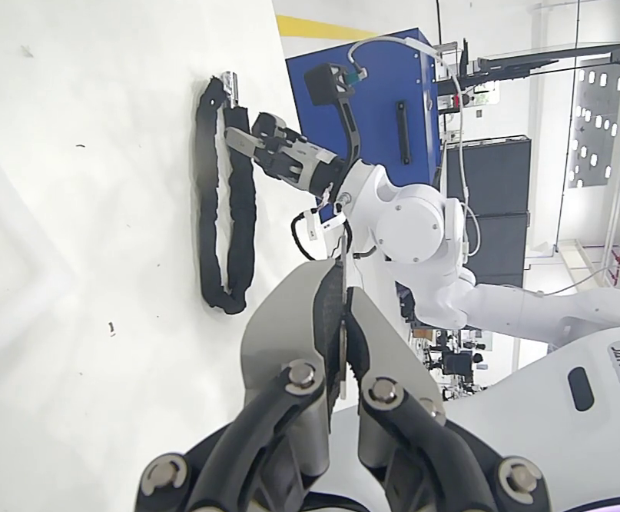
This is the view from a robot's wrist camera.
Operator: Tell which is farther away: pixel x=202, y=32 or pixel x=374, y=405. Tell me briefly.
Robot: Pixel x=202, y=32 is further away.
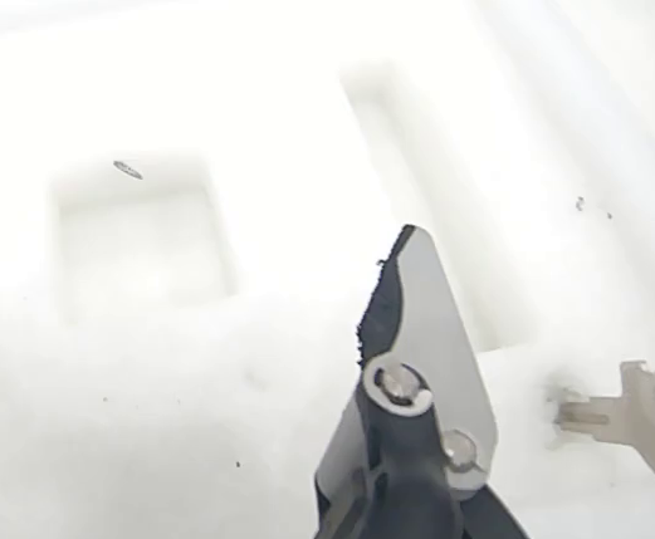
Operator: Tell which is farther away: pixel x=606, y=483 or pixel x=654, y=186. Tell me briefly.
Robot: Pixel x=654, y=186 is further away.
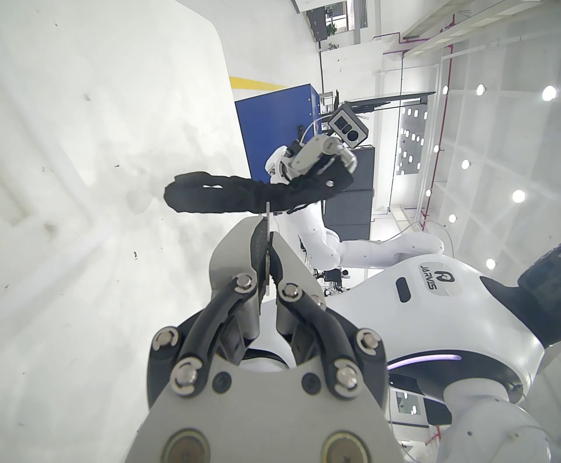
Operator: Tell which is farther away: pixel x=455, y=106 or pixel x=464, y=305. Tell me briefly.
Robot: Pixel x=455, y=106 is further away.
